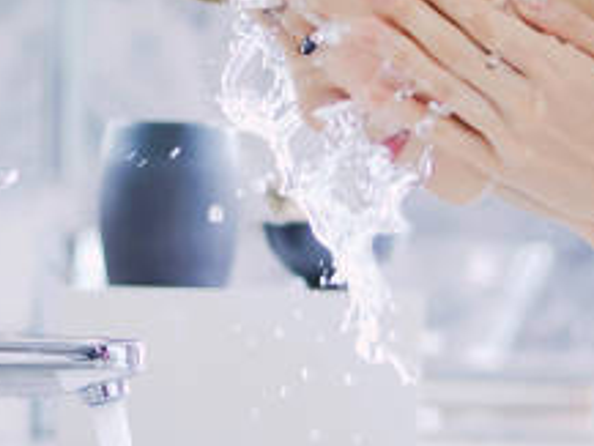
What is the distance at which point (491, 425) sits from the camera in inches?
71.9

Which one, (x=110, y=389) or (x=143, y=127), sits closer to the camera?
(x=110, y=389)

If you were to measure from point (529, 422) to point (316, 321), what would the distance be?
24.5 inches

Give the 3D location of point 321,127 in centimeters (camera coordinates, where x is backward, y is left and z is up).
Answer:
(-99, -2, 6)

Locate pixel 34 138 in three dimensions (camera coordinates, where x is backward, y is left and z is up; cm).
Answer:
(-182, 31, 10)

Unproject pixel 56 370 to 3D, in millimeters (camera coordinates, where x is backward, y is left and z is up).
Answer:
(-833, 130, -80)

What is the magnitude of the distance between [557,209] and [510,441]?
799 mm

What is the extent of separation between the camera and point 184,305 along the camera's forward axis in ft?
4.10

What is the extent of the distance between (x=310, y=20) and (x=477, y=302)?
1478 millimetres

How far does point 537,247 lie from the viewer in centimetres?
240

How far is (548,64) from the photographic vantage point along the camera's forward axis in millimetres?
865

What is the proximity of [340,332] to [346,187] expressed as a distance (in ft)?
0.60

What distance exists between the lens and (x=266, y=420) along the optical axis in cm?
124

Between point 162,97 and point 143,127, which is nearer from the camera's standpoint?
point 143,127

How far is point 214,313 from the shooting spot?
4.09 feet

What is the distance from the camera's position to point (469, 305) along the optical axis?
2.37 m

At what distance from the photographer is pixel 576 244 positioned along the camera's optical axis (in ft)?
8.01

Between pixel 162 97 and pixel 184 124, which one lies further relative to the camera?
pixel 162 97

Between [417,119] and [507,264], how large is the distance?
4.93ft

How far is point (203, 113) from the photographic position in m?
1.99

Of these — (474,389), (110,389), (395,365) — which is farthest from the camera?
(474,389)

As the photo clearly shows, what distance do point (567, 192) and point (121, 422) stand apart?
0.29 meters

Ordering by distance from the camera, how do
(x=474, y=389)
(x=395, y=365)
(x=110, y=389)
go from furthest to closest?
(x=474, y=389), (x=395, y=365), (x=110, y=389)
